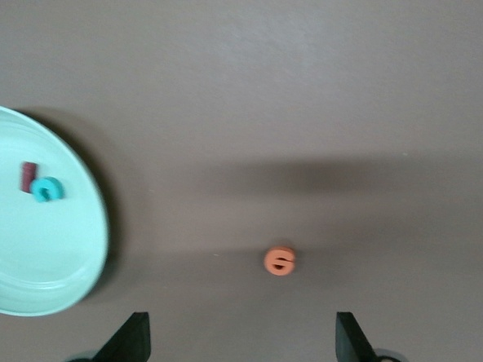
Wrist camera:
Is the green plate at pixel <55, 240> positioned to the left or right of the gripper in this frame? Answer in a sentence.
The green plate at pixel <55, 240> is positioned to the gripper's left.
Looking down the gripper's axis, how far ahead of the tips is the green plate at pixel <55, 240>? Answer in a sentence.
The forward offset of the green plate at pixel <55, 240> from the gripper's fingertips along the gripper's axis is 13.2 cm.
To aim the TCP right at the green plate at pixel <55, 240>, is that up or down in the image? Answer in a sentence.
In the gripper's camera frame, the direction toward the green plate at pixel <55, 240> is up.
